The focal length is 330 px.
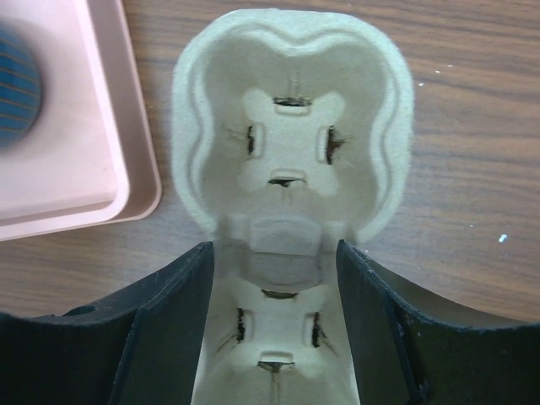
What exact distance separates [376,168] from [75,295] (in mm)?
217

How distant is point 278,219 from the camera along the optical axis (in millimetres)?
151

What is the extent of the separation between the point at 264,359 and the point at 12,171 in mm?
192

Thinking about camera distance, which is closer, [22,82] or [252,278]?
[252,278]

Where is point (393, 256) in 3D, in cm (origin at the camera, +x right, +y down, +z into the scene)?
(7.9, 3.3, 22.4)

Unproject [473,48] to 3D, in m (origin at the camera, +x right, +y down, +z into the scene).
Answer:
(0.126, -0.102, 0.210)

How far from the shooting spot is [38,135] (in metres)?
0.20

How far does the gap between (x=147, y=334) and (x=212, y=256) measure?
0.231 feet

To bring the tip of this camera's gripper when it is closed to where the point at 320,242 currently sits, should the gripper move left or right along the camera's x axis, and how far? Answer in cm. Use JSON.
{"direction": "right", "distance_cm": 2.1}

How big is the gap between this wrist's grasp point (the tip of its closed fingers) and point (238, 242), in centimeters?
1.6

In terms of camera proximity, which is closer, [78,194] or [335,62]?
[335,62]

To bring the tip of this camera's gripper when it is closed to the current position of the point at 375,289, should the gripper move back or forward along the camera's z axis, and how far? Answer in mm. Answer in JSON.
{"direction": "back", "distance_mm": 60}

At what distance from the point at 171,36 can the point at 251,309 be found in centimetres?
17.8

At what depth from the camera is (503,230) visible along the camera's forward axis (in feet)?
0.73

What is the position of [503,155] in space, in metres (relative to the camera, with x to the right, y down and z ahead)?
(0.149, -0.034, 0.216)

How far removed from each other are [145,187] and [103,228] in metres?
0.05

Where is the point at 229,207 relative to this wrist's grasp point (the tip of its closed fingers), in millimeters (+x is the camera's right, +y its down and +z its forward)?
(-21, -18, 7)

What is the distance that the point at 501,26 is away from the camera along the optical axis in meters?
0.21

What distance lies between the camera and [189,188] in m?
0.15

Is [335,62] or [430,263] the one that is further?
[430,263]

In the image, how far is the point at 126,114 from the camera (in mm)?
193

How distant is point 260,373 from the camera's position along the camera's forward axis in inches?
7.00

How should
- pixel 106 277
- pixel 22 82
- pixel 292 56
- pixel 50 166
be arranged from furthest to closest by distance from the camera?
pixel 106 277 → pixel 50 166 → pixel 22 82 → pixel 292 56

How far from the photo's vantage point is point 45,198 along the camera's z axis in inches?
8.12

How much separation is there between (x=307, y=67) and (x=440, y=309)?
12.3 centimetres

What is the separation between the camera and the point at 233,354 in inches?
7.21

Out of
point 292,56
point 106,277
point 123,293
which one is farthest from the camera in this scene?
point 106,277
